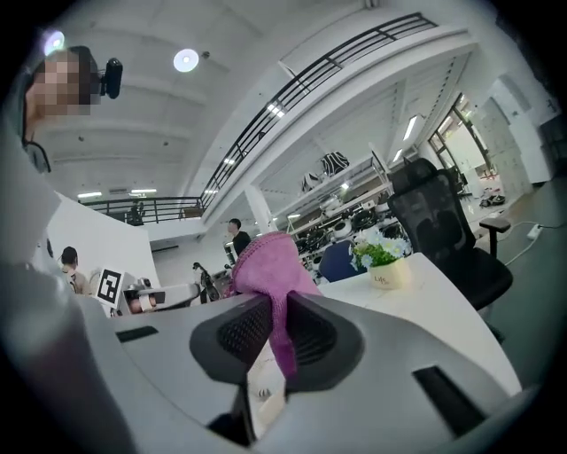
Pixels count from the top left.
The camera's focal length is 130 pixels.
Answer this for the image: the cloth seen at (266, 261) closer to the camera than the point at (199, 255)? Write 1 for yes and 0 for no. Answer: 1
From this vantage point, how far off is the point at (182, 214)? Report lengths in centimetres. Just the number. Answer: 373.8
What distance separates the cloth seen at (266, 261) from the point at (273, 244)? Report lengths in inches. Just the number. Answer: 0.6
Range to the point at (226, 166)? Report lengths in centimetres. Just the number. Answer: 319.5
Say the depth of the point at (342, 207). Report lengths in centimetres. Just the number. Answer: 171.7
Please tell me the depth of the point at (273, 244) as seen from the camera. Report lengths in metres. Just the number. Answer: 0.109
